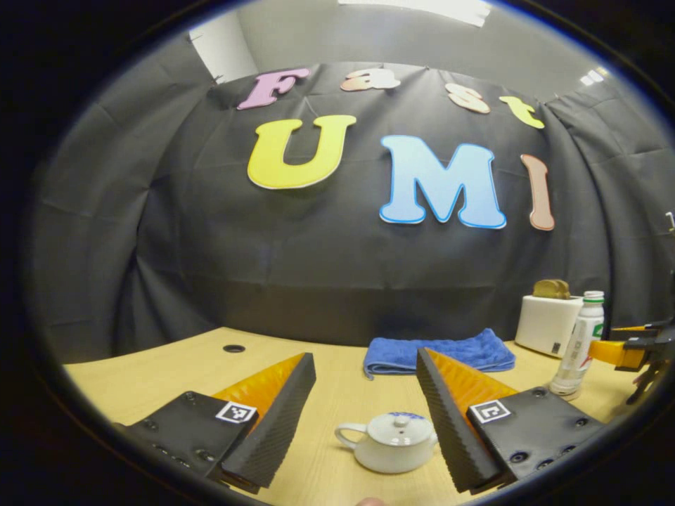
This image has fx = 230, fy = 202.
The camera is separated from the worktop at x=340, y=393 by 0.327 metres.
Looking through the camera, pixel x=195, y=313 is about 0.631 metres away.
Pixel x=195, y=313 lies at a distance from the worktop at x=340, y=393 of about 0.578 metres.
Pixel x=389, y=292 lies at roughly 0.565 metres from the camera.
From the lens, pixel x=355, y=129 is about 0.629 metres away.
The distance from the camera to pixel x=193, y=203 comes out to 0.617 metres.
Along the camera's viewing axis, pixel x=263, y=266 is 0.603 metres out.
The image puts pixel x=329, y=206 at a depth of 0.600 metres.
